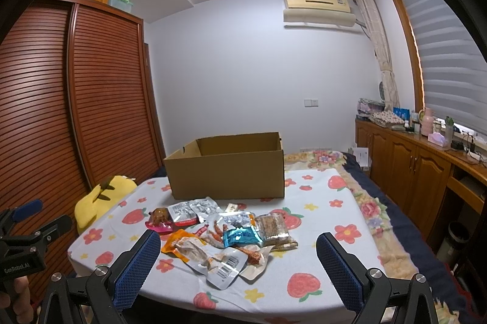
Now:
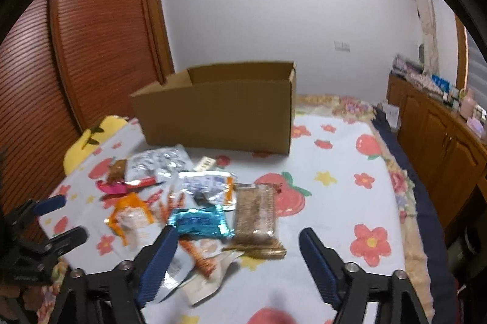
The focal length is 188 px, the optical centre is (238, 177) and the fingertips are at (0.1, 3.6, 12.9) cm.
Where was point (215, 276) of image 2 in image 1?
[261, 261]
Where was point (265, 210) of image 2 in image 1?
[280, 224]
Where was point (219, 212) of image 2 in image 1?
[253, 229]
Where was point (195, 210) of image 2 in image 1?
[239, 229]
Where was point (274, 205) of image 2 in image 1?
[284, 223]
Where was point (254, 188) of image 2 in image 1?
[270, 216]
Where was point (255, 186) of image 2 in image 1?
[270, 214]
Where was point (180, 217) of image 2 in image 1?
[230, 234]
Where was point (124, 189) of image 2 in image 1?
[171, 228]
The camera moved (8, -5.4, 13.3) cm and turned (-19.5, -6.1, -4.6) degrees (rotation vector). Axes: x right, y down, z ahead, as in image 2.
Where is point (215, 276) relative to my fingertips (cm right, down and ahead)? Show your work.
Same point in image 1: (261, 261)
Lens distortion: noticeable, but triangulation still works here
Without the rotation = (261, 261) rotated by (19.5, 6.1, 4.6) degrees = (275, 195)
Disparity in y = 195 - 276 = -81 px
Pixels from centre = 195 - 177 = 18 px
Depth = (focal length * move down - pixels from centre * move ahead) / disparity = (188 * (-5.4) - 18 * 13.3) / (-81) = (-1015.2 - 239.4) / (-81) = -1254.6 / (-81) = 15.5 cm
Right of the camera ≈ -2.2 cm
Down from the camera ≈ 9.1 cm
From the fingertips = (right, down, depth) - fingertips = (-2.2, 9.1, 15.5) - (0.1, 3.6, 12.9) = (-2.3, 5.5, 2.6) cm
Between the fingers? no
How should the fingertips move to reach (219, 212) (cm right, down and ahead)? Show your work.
Same point in image 1: (253, 229)
Lens distortion: small
Without the rotation = (253, 229) rotated by (19.5, 6.1, 4.6) degrees = (271, 166)
Disparity in x = 271 - 219 = 52 px
Pixels from centre = 271 - 238 = 33 px
Depth = (focal length * move right - pixels from centre * move ahead) / disparity = (188 * 8 - 33 * 13.3) / 52 = (1504 - 438.9) / 52 = 1065.1 / 52 = 20.5 cm
Right of the camera = (x - centre x) * depth / focal length = (219 - 238) * 20.5 / 188 = -2.1 cm
Down from the camera = (y - centre y) * depth / focal length = (212 - 177) * 20.5 / 188 = 3.8 cm
From the fingertips = (right, down, depth) - fingertips = (-2.1, 3.8, 20.5) - (0.1, 3.6, 12.9) = (-2.2, 0.2, 7.6) cm
Between the fingers? no
